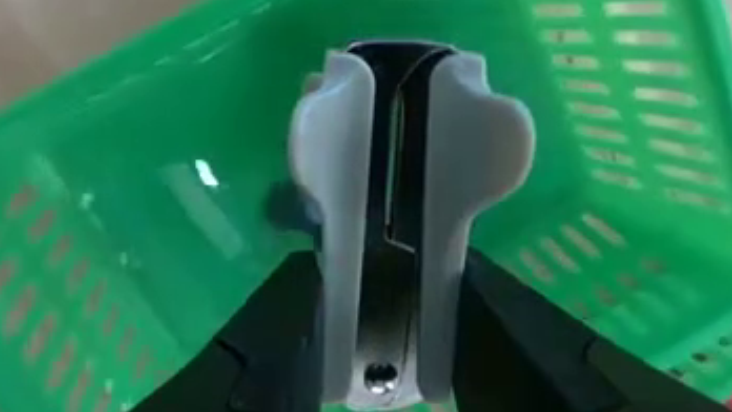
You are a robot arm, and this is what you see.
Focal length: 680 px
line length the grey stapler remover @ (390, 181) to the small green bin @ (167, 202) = 4 in.
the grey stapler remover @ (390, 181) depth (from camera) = 3 in.
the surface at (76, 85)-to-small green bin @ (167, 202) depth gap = 3 in.
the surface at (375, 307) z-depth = 4 in.
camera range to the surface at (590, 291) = 7 in.
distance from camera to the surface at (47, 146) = 6 in.
